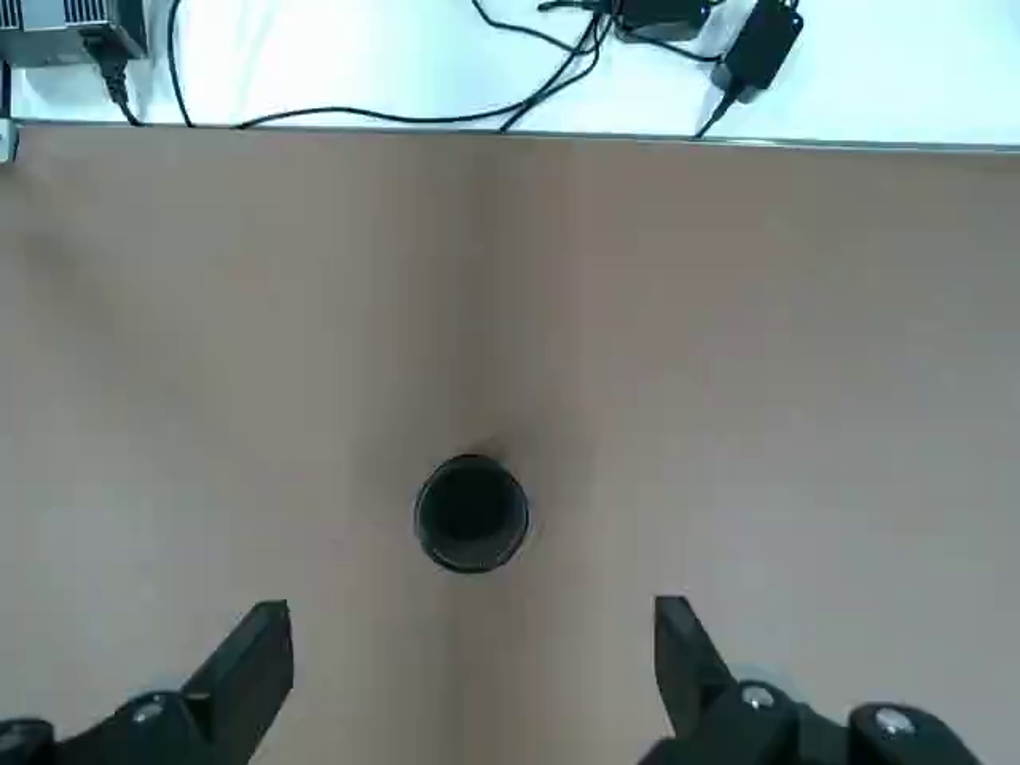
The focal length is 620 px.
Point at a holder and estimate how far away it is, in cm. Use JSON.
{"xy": [472, 510], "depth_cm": 55.5}
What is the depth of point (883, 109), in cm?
62.4
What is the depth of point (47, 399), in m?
0.56
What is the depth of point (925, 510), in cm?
60.0
